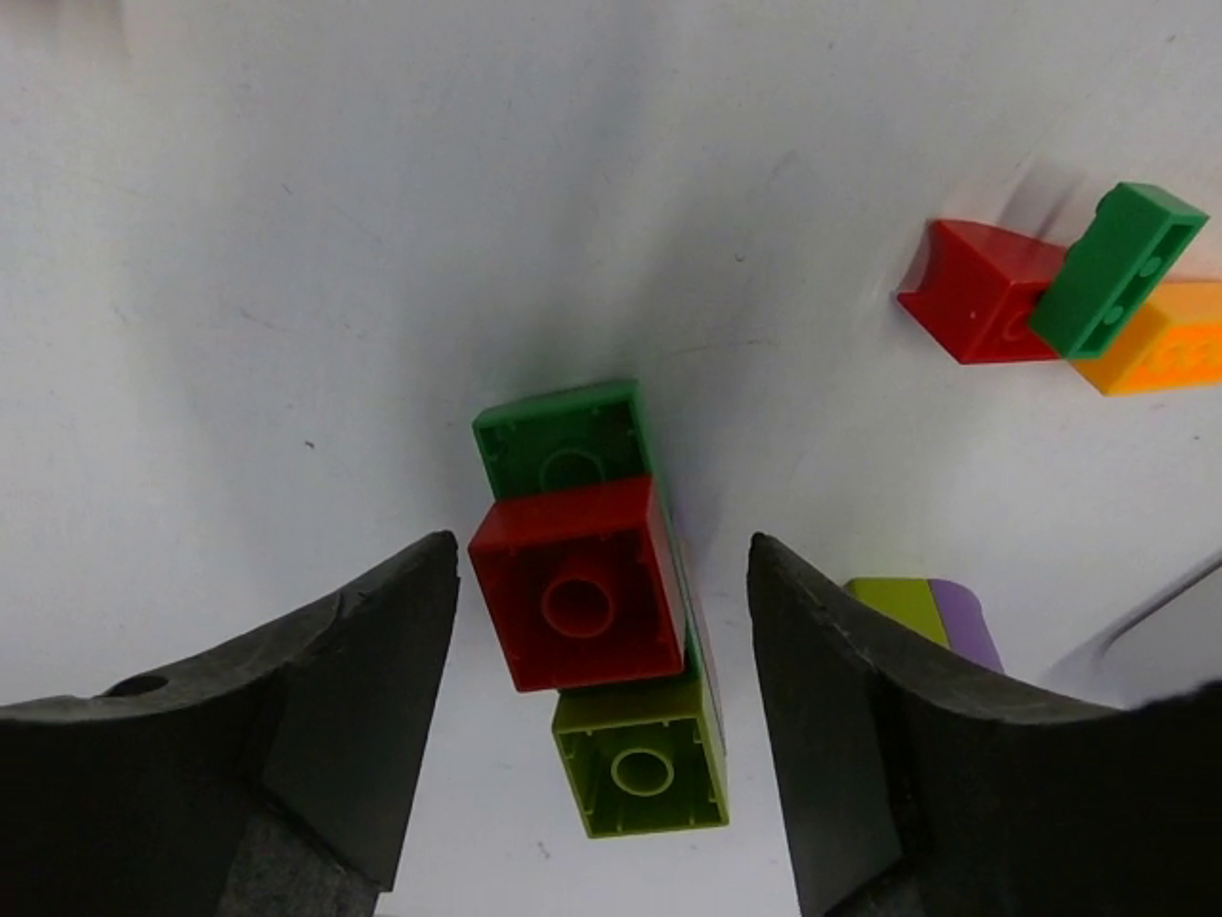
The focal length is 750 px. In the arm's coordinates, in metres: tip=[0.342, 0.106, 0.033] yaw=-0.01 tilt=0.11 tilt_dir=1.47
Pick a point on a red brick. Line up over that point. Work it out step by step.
Red brick: pixel (577, 583)
Where the gripper would land: (599, 547)
Error right in the picture ≈ -0.004 m
Error up in the picture ≈ 0.005 m, after correcting for the viewing angle (in raw pixels, the point is below the landing spot)
Picture right, in the arm's axes = (cos(yaw), sin(yaw)) = (cos(-0.01), sin(-0.01)) = (1.000, -0.010)
Picture up, in the arm's axes = (-sin(yaw), cos(yaw)) = (0.010, 1.000)
Move = error right * picture right + error up * picture up = -0.004 * (1.000, -0.010) + 0.005 * (0.010, 1.000) = (-0.004, 0.005) m
New position = tip + move = (0.342, 0.106) + (-0.004, 0.005) = (0.338, 0.111) m
Distance to move = sqrt((-0.004)^2 + 0.005^2) = 0.006 m
Lined up before moving (within 0.02 m)? 0.006 < 0.02, so yes
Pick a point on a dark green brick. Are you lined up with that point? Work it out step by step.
Dark green brick: pixel (558, 436)
Where the gripper would land: (599, 547)
Error right in the picture ≈ -0.008 m
Error up in the picture ≈ 0.020 m
Picture right, in the arm's axes = (cos(yaw), sin(yaw)) = (cos(-0.01), sin(-0.01)) = (1.000, -0.010)
Picture up, in the arm's axes = (-sin(yaw), cos(yaw)) = (0.010, 1.000)
Move = error right * picture right + error up * picture up = -0.008 * (1.000, -0.010) + 0.020 * (0.010, 1.000) = (-0.008, 0.020) m
New position = tip + move = (0.342, 0.106) + (-0.008, 0.020) = (0.334, 0.126) m
Distance to move = sqrt((-0.008)^2 + 0.020^2) = 0.022 m
Lined up (within 0.02 m)? 0.022 >= 0.02, so no
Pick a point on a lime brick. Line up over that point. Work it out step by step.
Lime brick: pixel (644, 755)
Where the gripper would land: (599, 547)
Error right in the picture ≈ 0.008 m
Error up in the picture ≈ -0.043 m
Picture right, in the arm's axes = (cos(yaw), sin(yaw)) = (cos(-0.01), sin(-0.01)) = (1.000, -0.010)
Picture up, in the arm's axes = (-sin(yaw), cos(yaw)) = (0.010, 1.000)
Move = error right * picture right + error up * picture up = 0.008 * (1.000, -0.010) + (-0.043) * (0.010, 1.000) = (0.008, -0.043) m
New position = tip + move = (0.342, 0.106) + (0.008, -0.043) = (0.350, 0.063) m
Distance to move = sqrt(0.008^2 + (-0.043)^2) = 0.044 m
Lined up before moving (within 0.02 m)? 0.044 >= 0.02, so no
